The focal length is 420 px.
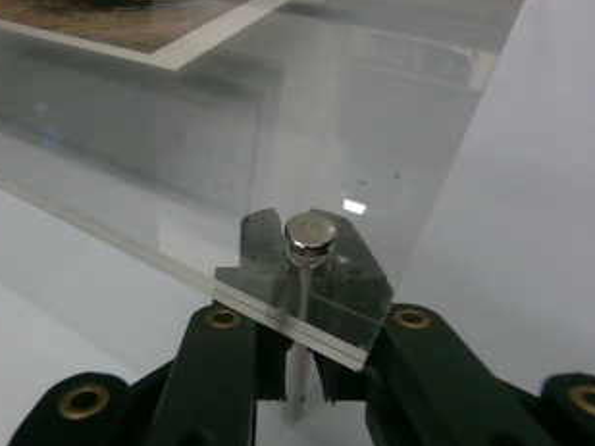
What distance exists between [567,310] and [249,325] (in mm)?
97

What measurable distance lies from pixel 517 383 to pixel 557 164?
7.9cm

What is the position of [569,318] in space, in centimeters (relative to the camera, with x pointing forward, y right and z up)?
(12.1, 7.3, -2.6)

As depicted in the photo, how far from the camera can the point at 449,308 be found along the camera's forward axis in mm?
124

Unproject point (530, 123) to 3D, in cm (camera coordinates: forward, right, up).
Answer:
(16.2, 8.4, 3.6)

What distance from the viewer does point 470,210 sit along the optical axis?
142mm

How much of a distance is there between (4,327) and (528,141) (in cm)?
19.1

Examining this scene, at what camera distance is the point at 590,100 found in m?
0.166

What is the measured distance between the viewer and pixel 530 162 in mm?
151

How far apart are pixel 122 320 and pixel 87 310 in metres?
0.013

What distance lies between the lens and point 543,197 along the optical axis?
143 millimetres

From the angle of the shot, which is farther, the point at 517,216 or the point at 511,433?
the point at 517,216

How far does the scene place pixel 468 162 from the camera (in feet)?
0.499

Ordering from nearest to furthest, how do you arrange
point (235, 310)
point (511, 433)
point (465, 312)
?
point (511, 433) < point (235, 310) < point (465, 312)

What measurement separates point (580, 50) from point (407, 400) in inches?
7.25

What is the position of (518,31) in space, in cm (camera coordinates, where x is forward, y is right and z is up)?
(19.2, 9.6, 8.3)

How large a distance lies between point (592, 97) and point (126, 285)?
0.598 ft

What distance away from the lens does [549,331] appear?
11.9 cm

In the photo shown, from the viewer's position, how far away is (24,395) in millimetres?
115

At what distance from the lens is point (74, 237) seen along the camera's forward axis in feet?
0.469

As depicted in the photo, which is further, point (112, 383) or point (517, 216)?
point (517, 216)

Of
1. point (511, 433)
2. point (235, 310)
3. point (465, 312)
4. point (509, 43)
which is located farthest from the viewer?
point (509, 43)

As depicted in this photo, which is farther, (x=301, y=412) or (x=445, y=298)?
(x=445, y=298)
